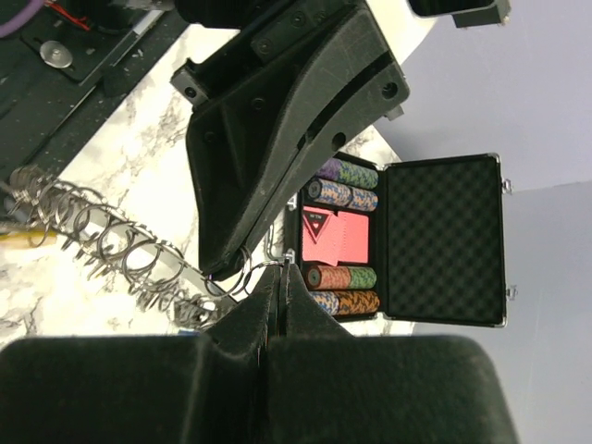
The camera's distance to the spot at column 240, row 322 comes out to 88 millimeters.
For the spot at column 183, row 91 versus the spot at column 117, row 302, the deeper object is the spot at column 117, row 302.
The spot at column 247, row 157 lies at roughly 162 millimeters from the camera.
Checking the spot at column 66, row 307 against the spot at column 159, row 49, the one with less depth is the spot at column 66, row 307.
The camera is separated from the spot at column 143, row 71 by 478 millimeters.
